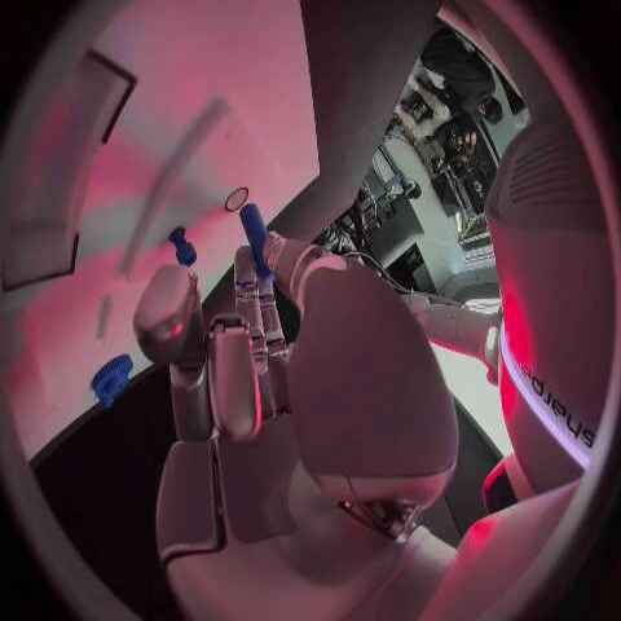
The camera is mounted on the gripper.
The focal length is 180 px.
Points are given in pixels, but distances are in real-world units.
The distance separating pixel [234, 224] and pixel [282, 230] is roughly 6.3 in.
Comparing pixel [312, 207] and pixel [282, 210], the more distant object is pixel [312, 207].
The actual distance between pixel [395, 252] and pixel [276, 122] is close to 59.4 in.
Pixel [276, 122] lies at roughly 3.6 in from the camera.
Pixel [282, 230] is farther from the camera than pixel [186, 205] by 8.6 in.
